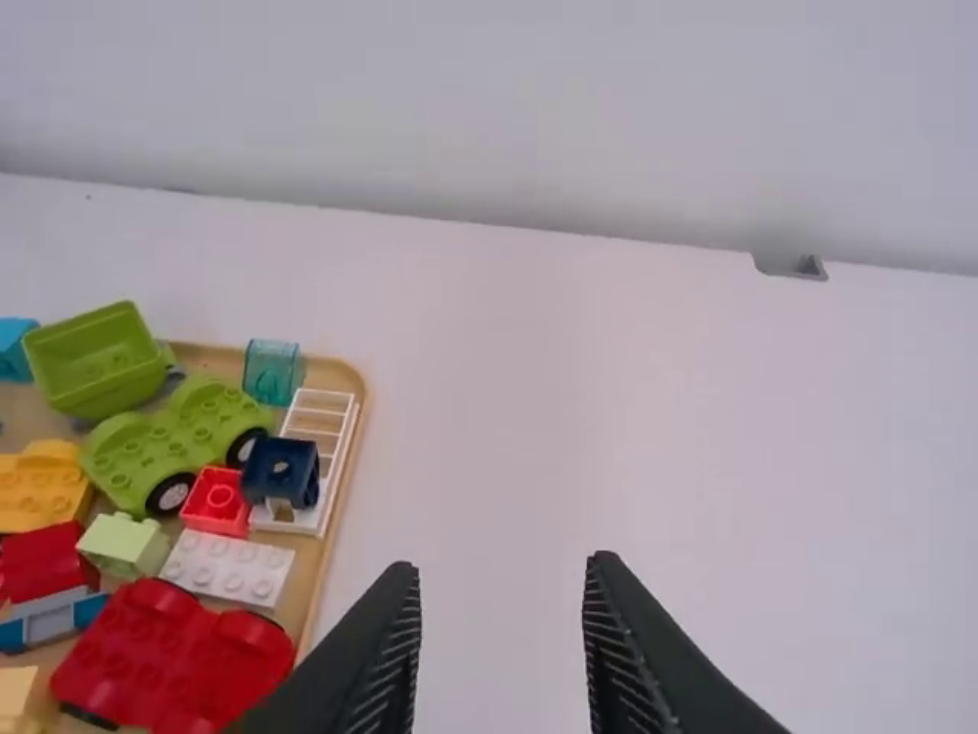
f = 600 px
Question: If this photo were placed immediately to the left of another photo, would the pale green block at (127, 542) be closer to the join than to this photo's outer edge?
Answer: no

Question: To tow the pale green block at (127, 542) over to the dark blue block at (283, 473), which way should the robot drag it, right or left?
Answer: right

